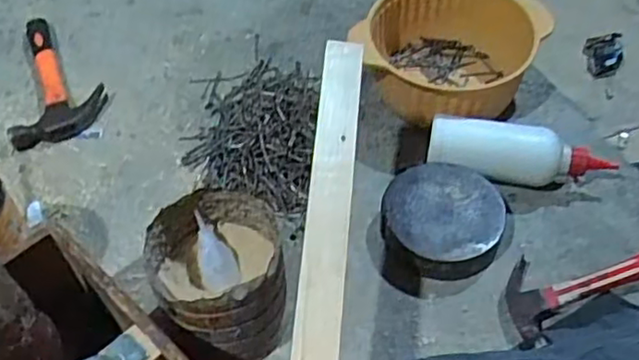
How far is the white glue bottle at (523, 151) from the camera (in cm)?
79.5
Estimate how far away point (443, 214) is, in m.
0.741
